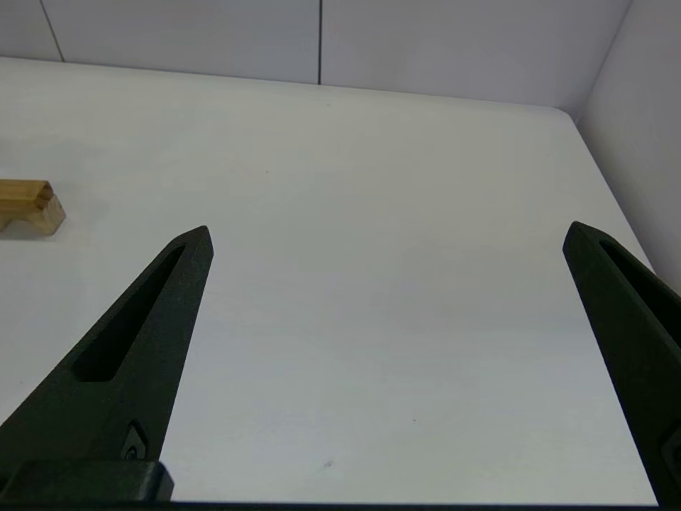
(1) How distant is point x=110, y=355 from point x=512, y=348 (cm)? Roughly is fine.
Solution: around 31cm
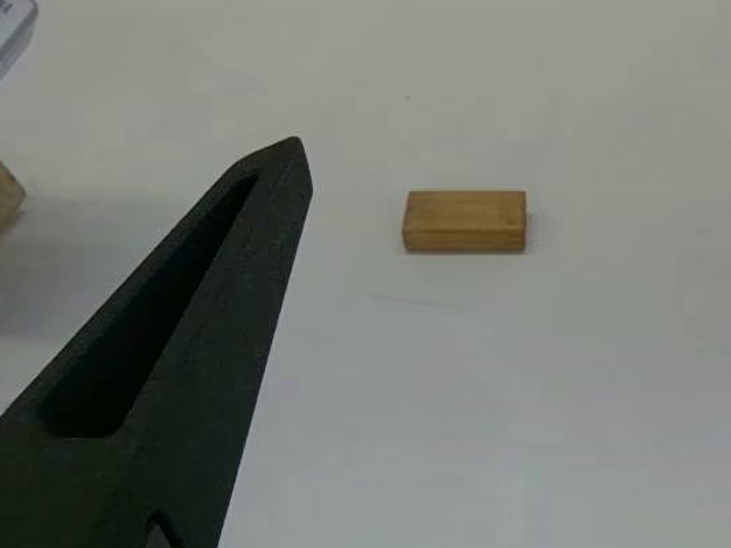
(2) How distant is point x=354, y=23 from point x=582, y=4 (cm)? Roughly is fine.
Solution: around 14cm
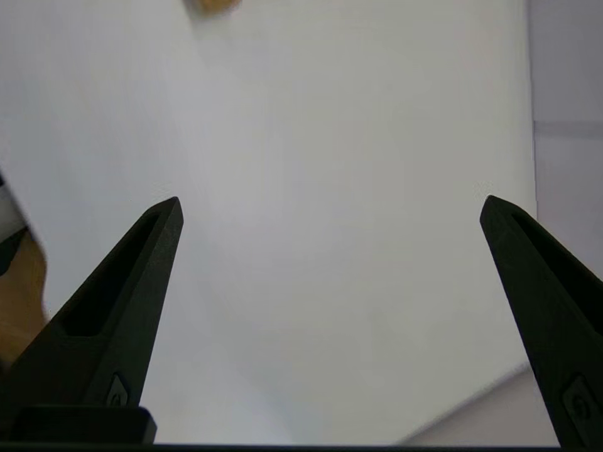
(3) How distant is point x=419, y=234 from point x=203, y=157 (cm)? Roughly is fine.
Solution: around 29cm
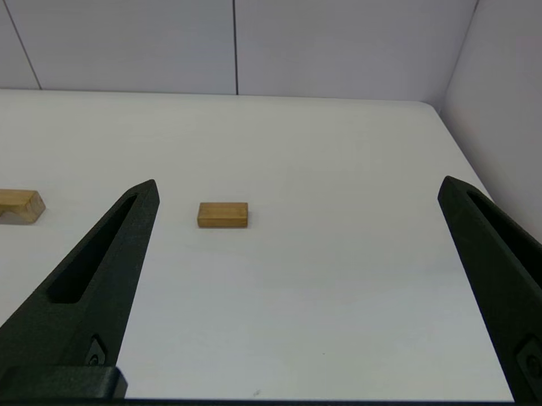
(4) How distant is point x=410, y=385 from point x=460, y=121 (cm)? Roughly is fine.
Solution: around 45cm
